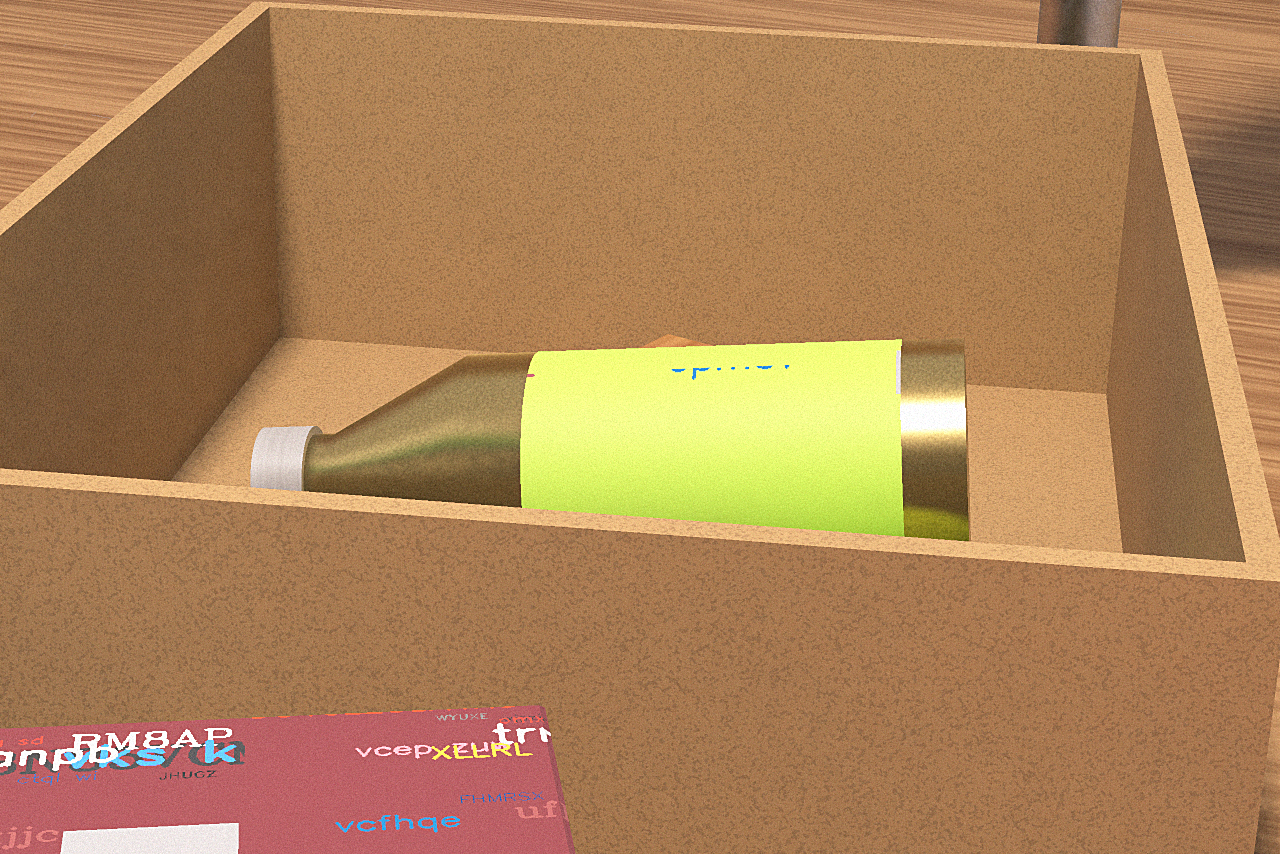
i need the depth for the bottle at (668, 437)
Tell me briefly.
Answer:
23.8 inches or so.
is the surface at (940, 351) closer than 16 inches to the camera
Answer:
no
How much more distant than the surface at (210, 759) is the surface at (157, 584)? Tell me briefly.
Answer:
Approximately 7.8 inches.
